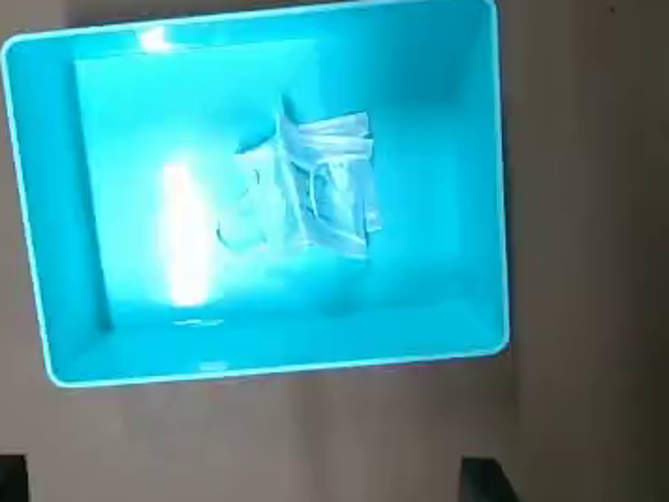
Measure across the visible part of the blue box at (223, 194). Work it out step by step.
Real size ≈ 32.9 cm
Opposite edges: (23, 211), (502, 171)
Size in pixels = √((502 - 23)² + (211 - 171)²) = 481 px
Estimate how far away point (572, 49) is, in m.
0.564
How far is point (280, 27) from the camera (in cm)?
51.4
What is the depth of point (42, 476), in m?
0.629
